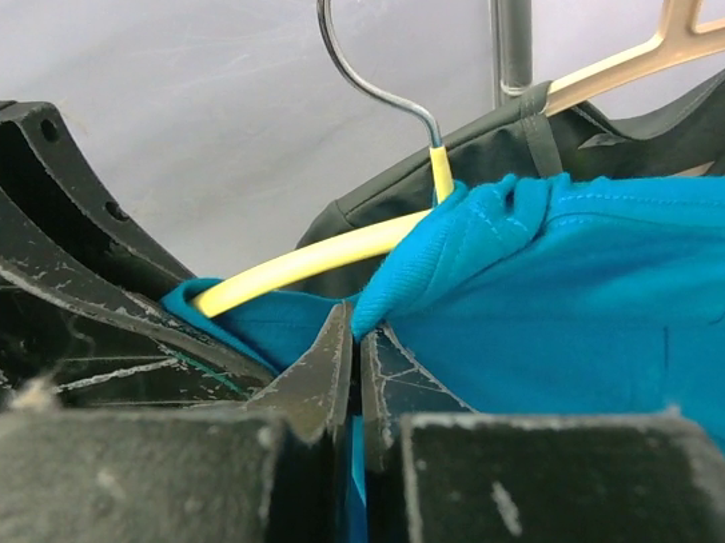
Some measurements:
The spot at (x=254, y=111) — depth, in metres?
The camera is 0.652 m from the spot at (x=254, y=111).
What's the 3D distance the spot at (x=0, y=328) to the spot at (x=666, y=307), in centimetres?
Looks like 19.9 cm.
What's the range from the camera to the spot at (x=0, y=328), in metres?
It's about 0.151 m away.
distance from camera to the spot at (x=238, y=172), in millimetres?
The depth is 698 mm.
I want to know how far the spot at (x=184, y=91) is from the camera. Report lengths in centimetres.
That's 59.2 cm.
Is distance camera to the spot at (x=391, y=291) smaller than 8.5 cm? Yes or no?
No
